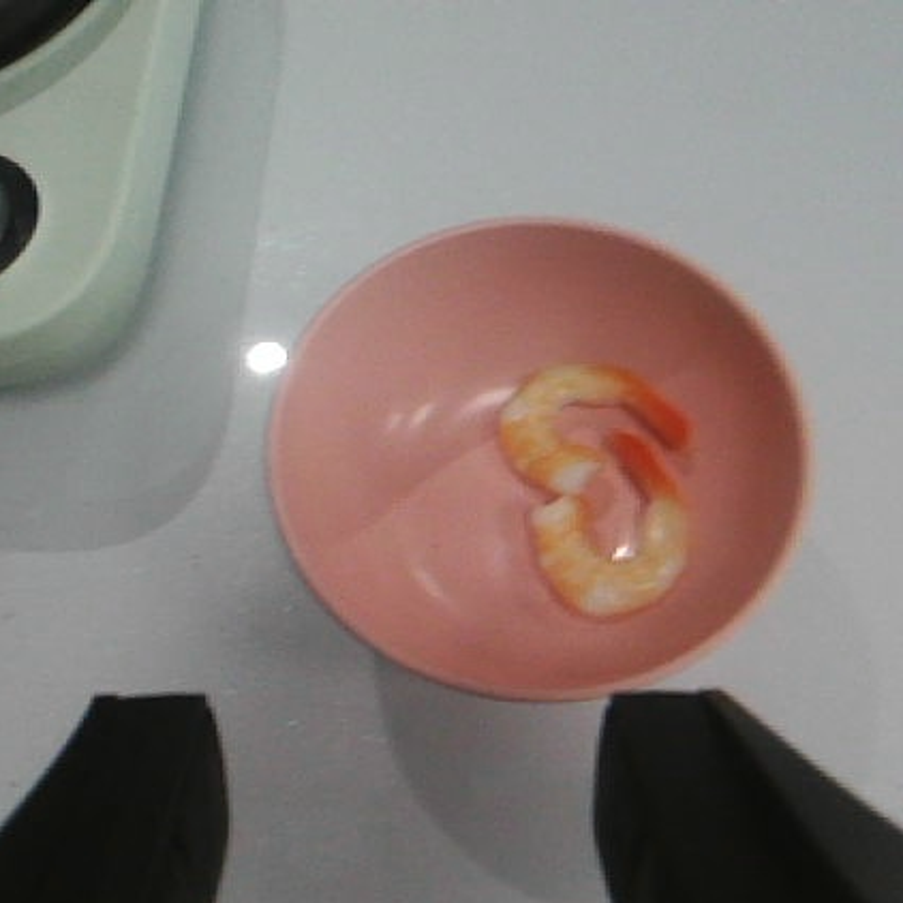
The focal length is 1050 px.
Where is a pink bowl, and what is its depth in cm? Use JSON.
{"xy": [403, 508], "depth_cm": 31.4}
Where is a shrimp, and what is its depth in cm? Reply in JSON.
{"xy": [602, 587], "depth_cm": 29.3}
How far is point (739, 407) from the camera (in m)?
0.283
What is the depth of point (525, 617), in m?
0.299
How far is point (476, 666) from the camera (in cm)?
26.0
